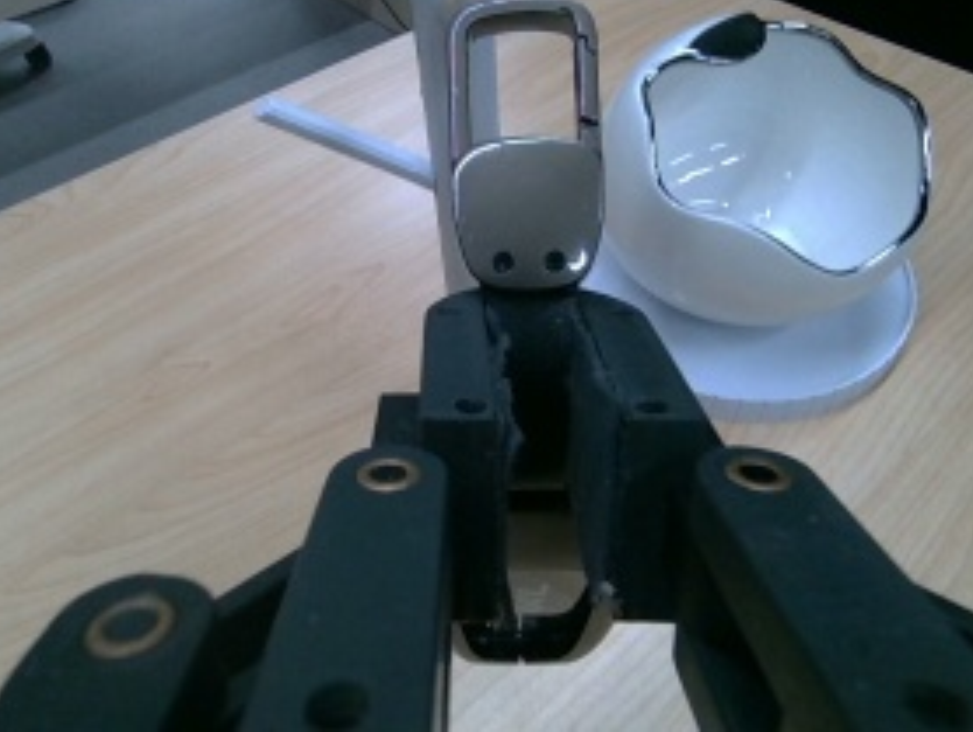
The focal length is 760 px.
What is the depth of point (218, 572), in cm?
28.4
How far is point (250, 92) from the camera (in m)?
1.61
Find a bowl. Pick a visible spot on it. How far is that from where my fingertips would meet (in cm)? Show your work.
Where the fingertips would meet: pixel (516, 362), depth ≈ 11.4 cm
Bowl: pixel (764, 141), depth ≈ 35.6 cm
Forward = object depth - fingertip depth = 35.6 - 11.4 = 24.2 cm
Right of the fingertips ≈ 13.7 cm
Down from the fingertips ≈ -8.7 cm
Straight-line distance = sqrt(forward^2 + right^2 + down^2) = sqrt(24.2^2 + 13.7^2 + (-8.7)^2) = 29.1 cm
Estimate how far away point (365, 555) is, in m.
0.06
